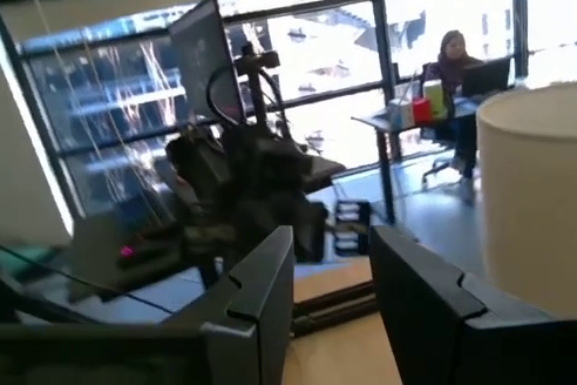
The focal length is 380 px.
Do we move right or left to line up with the tall white cylinder?
Answer: Right.
How much does the wrist need to advance for the fingertips to be even with the tall white cylinder in metres? A rough figure will do.
Answer: 0.11 m.
